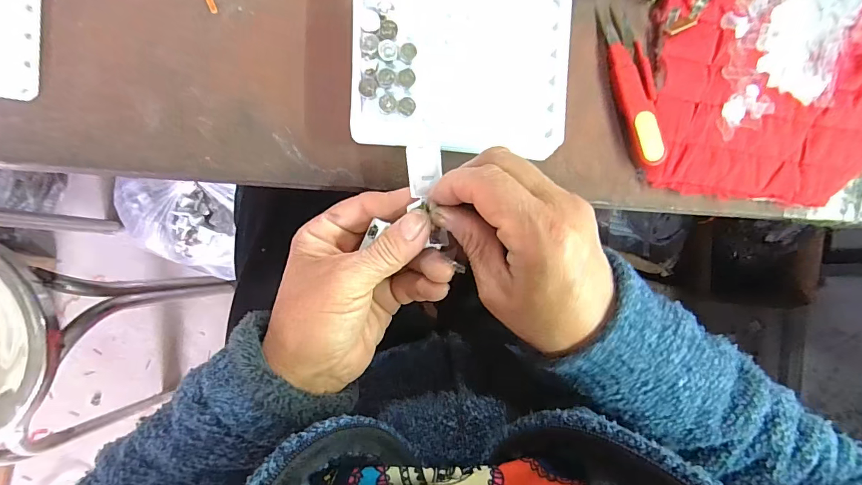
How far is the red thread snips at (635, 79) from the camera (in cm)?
27.9
